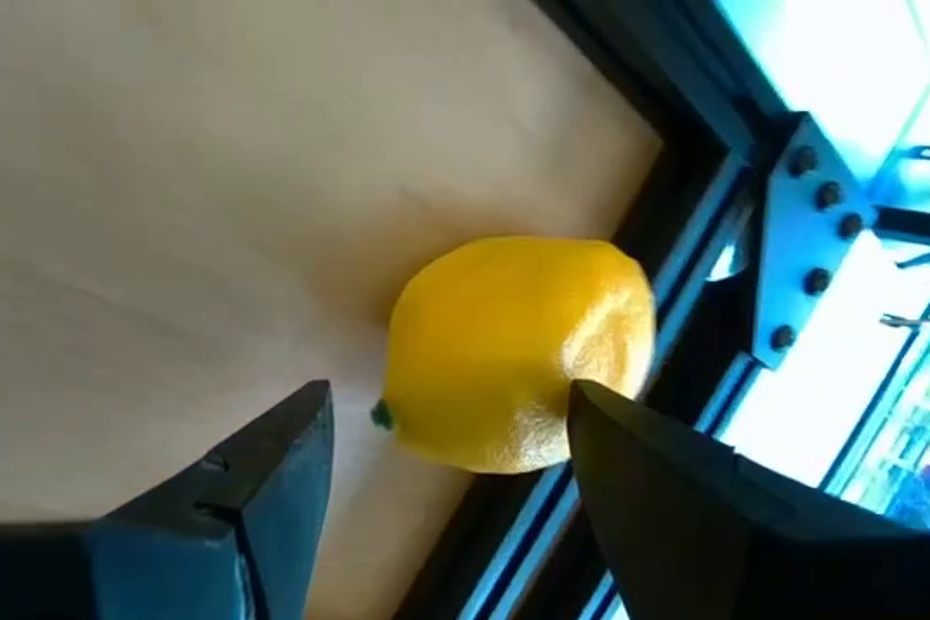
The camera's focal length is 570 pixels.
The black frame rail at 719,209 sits 15.2 cm from the camera.
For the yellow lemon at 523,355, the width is 5.8 cm.
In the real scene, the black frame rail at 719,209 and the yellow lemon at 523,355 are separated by 8.7 cm, point to point.
